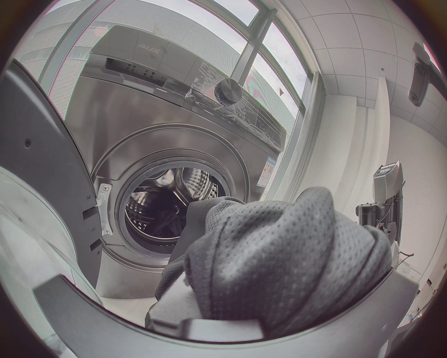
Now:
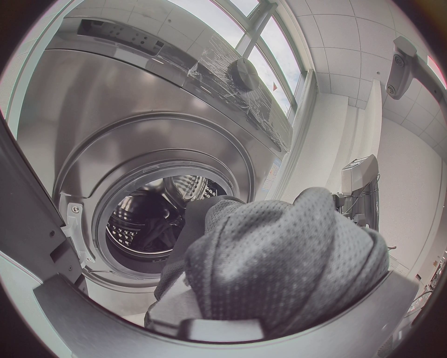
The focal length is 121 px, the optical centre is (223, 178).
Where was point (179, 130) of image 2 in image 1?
[182, 136]
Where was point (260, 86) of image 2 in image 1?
[245, 97]
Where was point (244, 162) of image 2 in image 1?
[236, 159]
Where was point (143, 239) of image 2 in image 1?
[154, 226]
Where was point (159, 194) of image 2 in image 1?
[171, 191]
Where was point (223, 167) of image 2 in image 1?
[218, 163]
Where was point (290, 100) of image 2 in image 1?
[298, 104]
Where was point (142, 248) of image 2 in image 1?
[152, 234]
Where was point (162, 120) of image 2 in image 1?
[170, 129]
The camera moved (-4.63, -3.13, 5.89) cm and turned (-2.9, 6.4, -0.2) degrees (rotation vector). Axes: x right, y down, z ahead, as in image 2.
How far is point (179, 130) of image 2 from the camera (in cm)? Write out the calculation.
Same point in image 1: (182, 136)
Lens distortion: small
Corrected for the turn = (182, 136) rotated by (2.9, -6.4, 0.2) degrees = (165, 127)
Parallax in x = 165 - 179 = -14 px
Pixels from centre = 165 - 223 = -58 px
Depth = (focal length * move right - pixels from centre * move ahead) / parallax = (121 * (-4.63) - (-58) * 5.89) / (-14) = (-560.23 - (-341.62)) / (-14) = -218.61 / (-14) = 15.6 cm
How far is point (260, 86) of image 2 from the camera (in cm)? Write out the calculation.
Same point in image 1: (245, 97)
Lens distortion: too large to triangulate
Estimated depth ~ 20.2 cm
